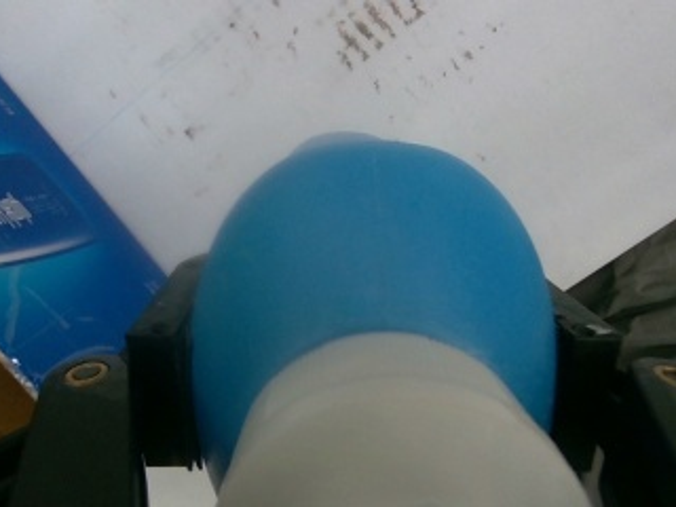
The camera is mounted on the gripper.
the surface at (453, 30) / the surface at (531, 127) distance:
8.4 cm.
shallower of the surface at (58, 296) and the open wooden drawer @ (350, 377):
Can't see any open wooden drawer.
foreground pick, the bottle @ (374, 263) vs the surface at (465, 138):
The bottle @ (374, 263).
